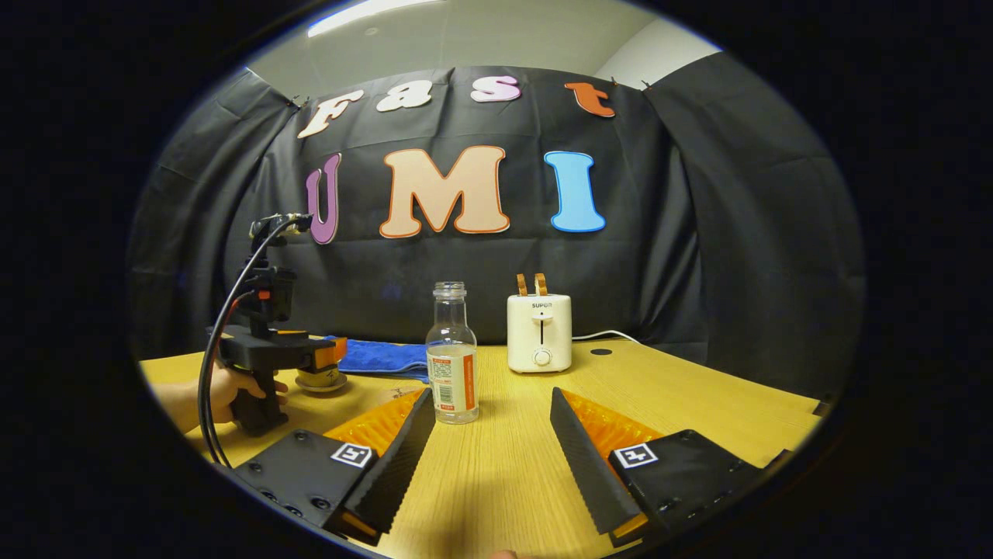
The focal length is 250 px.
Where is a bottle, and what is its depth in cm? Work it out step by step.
Position in the image: (450, 342)
Edge pixels: (427, 353), (476, 351)
Apparent size = √((476 - 427)² + (353 - 351)²) = 49 px
True size ≈ 5.8 cm
Depth = focal length · true size / apparent size = 250 · 5.8 / 49 = 29.6 cm
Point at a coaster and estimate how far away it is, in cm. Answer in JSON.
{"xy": [343, 379], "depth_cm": 33.4}
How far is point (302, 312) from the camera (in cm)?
65.5
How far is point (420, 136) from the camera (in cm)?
64.7
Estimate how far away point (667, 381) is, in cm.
33.5
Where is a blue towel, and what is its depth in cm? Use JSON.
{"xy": [374, 358], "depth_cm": 44.8}
